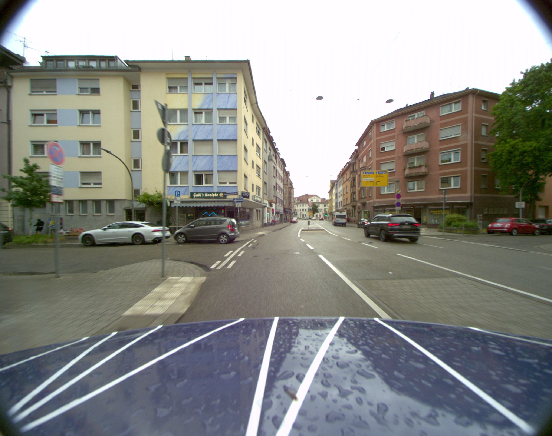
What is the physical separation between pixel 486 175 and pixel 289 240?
89.2ft

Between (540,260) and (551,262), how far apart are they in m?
0.31

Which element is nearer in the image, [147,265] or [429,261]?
[147,265]

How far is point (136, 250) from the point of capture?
32.5 feet

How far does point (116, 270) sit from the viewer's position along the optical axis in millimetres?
6572

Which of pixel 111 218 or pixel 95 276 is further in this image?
pixel 111 218

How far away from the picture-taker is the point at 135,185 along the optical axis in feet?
59.2

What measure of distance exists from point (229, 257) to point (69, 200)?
19219 millimetres

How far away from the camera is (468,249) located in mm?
10606

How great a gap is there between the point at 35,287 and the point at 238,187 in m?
13.3

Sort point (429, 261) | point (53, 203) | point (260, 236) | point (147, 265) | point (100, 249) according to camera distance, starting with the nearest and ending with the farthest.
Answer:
point (53, 203)
point (147, 265)
point (429, 261)
point (100, 249)
point (260, 236)

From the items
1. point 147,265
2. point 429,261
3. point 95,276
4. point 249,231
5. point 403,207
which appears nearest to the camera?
point 95,276

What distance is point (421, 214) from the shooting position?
30.6m

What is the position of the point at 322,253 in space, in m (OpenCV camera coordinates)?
(2.30, 1.72, 9.91)

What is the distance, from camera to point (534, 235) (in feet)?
52.2

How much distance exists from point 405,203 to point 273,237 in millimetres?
22761

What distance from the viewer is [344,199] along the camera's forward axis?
55.9 metres

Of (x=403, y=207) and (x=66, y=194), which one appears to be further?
(x=403, y=207)

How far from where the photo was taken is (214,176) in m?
17.0

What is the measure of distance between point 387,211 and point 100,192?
109 ft

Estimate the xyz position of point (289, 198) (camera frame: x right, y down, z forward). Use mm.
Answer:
(4216, -7043, 64490)

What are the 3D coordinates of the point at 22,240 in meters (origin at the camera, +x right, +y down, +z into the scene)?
(-13.69, 1.09, 10.43)

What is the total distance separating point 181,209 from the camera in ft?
57.2
